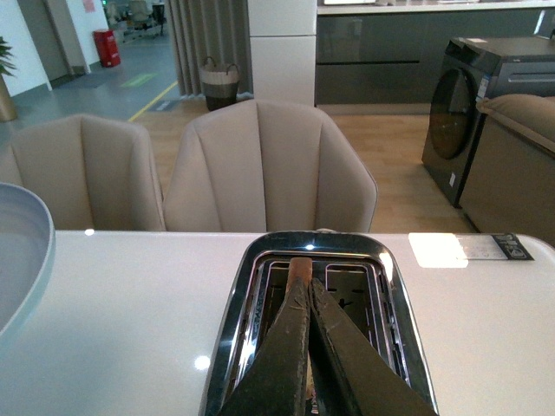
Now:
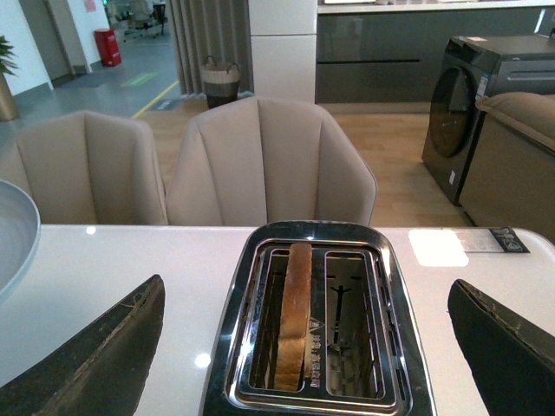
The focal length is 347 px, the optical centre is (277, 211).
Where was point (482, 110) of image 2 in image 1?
[483, 112]
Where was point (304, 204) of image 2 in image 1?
[304, 209]
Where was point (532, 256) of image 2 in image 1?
[537, 263]
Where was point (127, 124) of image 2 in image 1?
[123, 128]
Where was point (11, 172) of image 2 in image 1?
[7, 176]
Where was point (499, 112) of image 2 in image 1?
[499, 114]
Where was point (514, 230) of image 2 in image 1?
[517, 236]
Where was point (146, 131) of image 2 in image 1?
[143, 135]
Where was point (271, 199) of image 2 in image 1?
[271, 204]
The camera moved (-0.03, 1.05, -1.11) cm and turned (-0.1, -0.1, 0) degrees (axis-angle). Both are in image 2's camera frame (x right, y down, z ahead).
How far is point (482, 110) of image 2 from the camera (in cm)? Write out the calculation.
In image 1: (483, 112)
Lens distortion: small
Without the rotation = (483, 112) rotated by (0.1, 0.1, 0) degrees = (484, 111)
Shift in x = 484 − 482 = 2 px, too small to triangulate
Depth ≈ 174.4 cm
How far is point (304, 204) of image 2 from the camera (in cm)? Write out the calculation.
In image 1: (304, 209)
Lens distortion: small
Without the rotation = (304, 209) rotated by (0.1, 0.1, 0) degrees = (305, 208)
Shift in y = 208 − 204 = 4 px, too small to triangulate
Depth ≈ 90.3 cm
